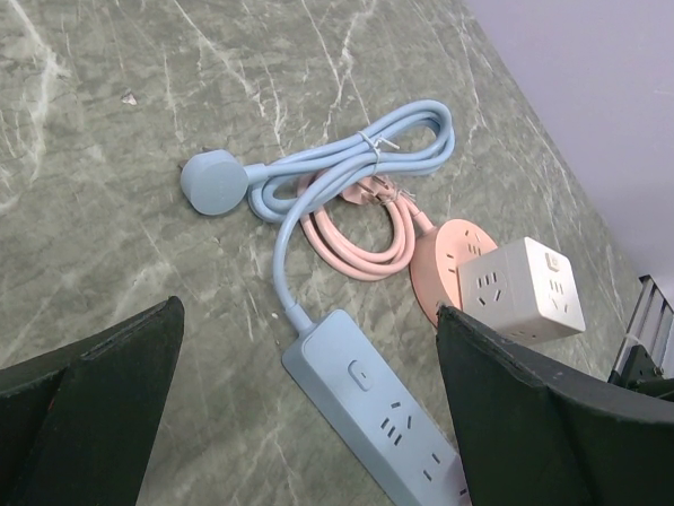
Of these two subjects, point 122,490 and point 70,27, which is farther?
point 70,27

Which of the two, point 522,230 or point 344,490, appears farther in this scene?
point 522,230

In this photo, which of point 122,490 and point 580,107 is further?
point 580,107

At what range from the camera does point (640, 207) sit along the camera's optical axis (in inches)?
25.80

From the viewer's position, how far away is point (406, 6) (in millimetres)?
554

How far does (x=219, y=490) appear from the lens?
211mm

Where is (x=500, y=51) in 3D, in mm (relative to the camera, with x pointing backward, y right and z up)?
(-698, 256, 315)

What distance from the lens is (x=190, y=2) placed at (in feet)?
1.08

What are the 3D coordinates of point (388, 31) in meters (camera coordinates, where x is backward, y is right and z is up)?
(-0.499, 0.058, 0.249)

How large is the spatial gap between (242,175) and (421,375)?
19.0 cm

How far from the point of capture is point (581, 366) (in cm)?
46.5

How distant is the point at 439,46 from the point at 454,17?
0.11 m

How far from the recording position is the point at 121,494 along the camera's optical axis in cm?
10.5

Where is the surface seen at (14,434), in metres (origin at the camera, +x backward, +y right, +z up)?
(-0.069, -0.052, -0.029)

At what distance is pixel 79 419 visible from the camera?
87 millimetres

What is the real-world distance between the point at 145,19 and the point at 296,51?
0.425 ft

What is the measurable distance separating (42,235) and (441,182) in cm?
34.3

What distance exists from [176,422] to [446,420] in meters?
0.20

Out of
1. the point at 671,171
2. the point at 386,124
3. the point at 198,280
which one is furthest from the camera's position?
the point at 671,171

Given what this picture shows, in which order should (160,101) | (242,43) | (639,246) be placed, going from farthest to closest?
(639,246)
(242,43)
(160,101)

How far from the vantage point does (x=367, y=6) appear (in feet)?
1.61

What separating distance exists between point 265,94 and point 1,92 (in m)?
0.17

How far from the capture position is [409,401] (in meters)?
0.27
